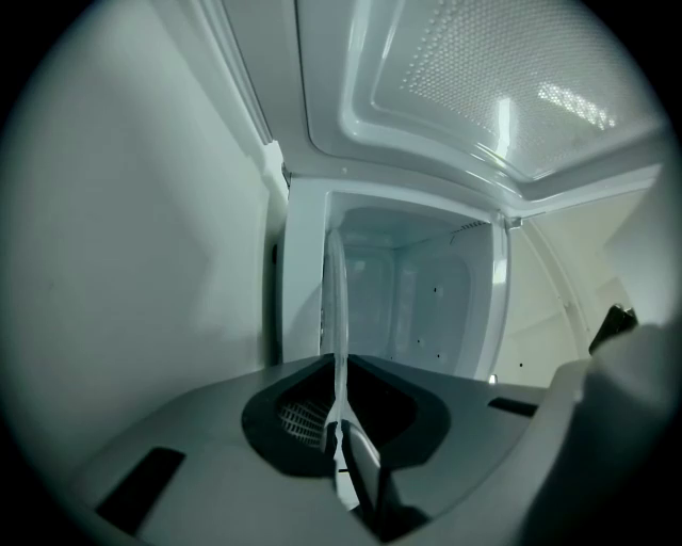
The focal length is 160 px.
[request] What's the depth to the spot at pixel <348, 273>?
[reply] Maybe 37.0 centimetres.
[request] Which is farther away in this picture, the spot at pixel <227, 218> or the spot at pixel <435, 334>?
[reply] The spot at pixel <435, 334> is deeper.
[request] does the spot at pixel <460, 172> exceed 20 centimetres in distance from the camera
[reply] Nope.
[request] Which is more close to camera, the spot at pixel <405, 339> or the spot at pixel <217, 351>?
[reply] That's the spot at pixel <217, 351>.
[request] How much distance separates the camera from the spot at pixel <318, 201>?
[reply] About 10.9 centimetres.
